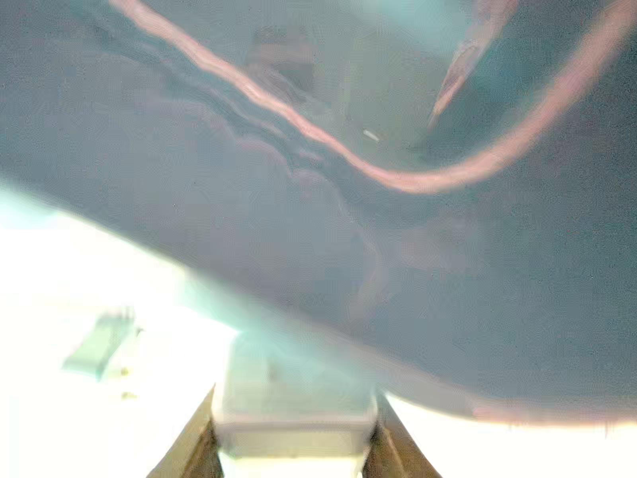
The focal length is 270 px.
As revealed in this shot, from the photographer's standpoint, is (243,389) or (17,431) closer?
(243,389)

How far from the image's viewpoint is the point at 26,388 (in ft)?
0.375

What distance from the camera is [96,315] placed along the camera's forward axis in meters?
0.101

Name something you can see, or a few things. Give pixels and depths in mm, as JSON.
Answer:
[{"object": "pale plug", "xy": [294, 430], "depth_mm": 63}]

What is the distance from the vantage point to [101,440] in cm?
13.5

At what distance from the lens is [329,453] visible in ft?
0.229

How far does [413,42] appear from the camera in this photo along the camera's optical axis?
7.4 cm

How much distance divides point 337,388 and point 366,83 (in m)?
0.077

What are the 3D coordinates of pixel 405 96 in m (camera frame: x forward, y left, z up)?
(0.079, -0.024, 0.038)

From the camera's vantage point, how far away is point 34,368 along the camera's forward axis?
4.34 inches

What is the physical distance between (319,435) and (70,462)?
0.576ft

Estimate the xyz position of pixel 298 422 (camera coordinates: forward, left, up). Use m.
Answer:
(0.063, 0.005, -0.040)

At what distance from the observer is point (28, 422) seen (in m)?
0.124

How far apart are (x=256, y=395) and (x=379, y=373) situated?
77mm

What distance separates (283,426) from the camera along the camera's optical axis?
0.206ft

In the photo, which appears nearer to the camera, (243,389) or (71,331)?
(243,389)

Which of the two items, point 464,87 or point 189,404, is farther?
point 189,404

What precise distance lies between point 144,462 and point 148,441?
21 mm
